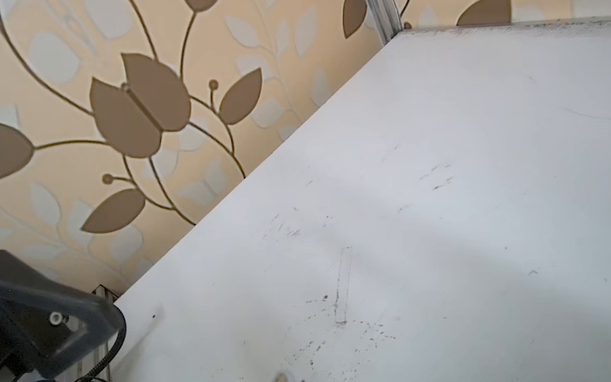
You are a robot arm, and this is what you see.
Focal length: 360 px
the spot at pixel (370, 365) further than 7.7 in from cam Yes.
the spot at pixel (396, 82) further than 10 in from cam Yes.
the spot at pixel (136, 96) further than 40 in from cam No.
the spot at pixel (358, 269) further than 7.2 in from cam Yes.
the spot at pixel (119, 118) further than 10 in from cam Yes.
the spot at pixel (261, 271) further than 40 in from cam No.
